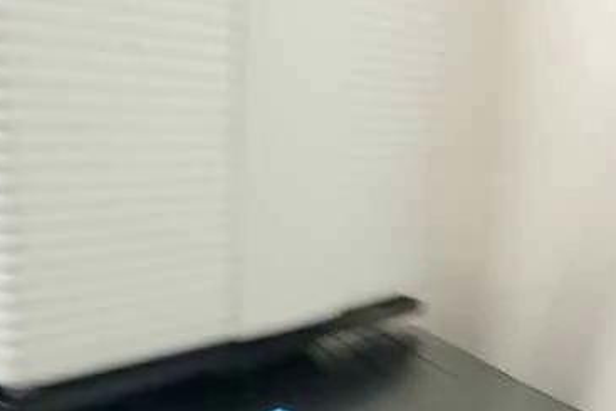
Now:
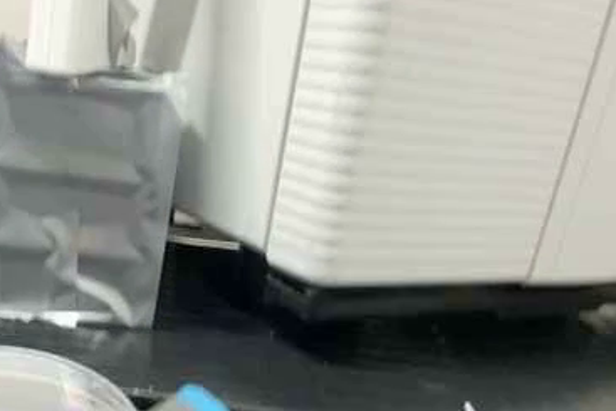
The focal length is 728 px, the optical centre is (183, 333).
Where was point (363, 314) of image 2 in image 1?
[75, 406]
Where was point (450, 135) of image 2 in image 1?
[113, 216]
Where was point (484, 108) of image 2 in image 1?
[141, 185]
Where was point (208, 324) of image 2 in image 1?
out of view
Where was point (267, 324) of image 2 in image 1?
out of view
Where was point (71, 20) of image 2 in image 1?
out of view
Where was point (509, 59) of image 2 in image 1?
[153, 136]
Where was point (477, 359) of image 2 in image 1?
out of view
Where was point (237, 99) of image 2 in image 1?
out of view
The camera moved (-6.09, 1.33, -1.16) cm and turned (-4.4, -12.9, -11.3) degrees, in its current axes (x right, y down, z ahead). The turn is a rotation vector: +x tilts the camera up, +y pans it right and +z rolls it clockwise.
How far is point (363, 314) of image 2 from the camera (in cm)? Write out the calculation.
In image 1: (75, 406)
Lens distortion: small
With the camera's turn undone = (75, 406) rotated by (4.4, 12.9, 11.3) degrees = (232, 343)
Disparity in x = 232 − 363 = -131 px
Pixels from centre = 232 − 183 = 49 px
Depth = (focal length × move right − pixels from centre × move ahead) / disparity = (728 × (-6.09) − 49 × (-1.16)) / (-131) = (-4433.52 − (-56.84)) / (-131) = -4376.68 / (-131) = 33.4 cm
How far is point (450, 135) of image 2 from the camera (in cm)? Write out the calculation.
In image 1: (113, 216)
Lens distortion: small
With the camera's turn undone = (113, 216) rotated by (4.4, 12.9, 11.3) degrees = (307, 161)
Disparity in x = 307 − 450 = -143 px
Pixels from centre = 307 − 183 = 124 px
Depth = (focal length × move right − pixels from centre × move ahead) / disparity = (728 × (-6.09) − 124 × (-1.16)) / (-143) = (-4433.52 − (-143.84)) / (-143) = -4289.68 / (-143) = 30.0 cm
